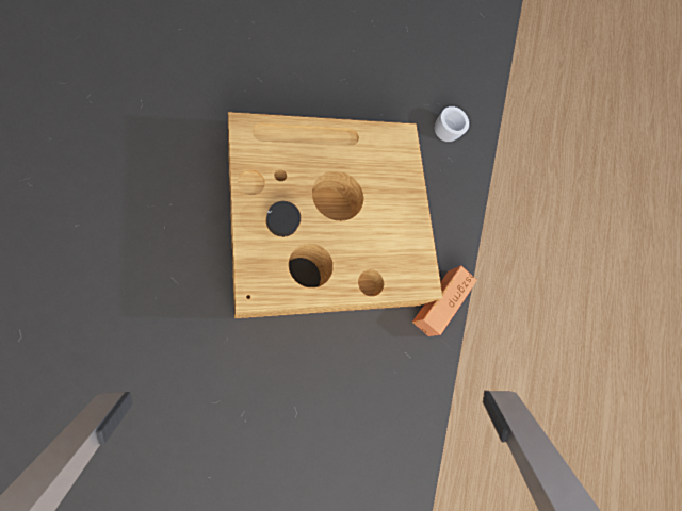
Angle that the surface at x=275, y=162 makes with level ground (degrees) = 0
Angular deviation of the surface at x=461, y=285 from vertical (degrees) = 90
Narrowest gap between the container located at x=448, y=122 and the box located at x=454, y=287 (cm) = 17
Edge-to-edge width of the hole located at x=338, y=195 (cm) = 5
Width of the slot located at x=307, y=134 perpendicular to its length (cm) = 2
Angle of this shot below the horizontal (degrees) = 69
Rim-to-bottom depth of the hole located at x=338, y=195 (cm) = 5
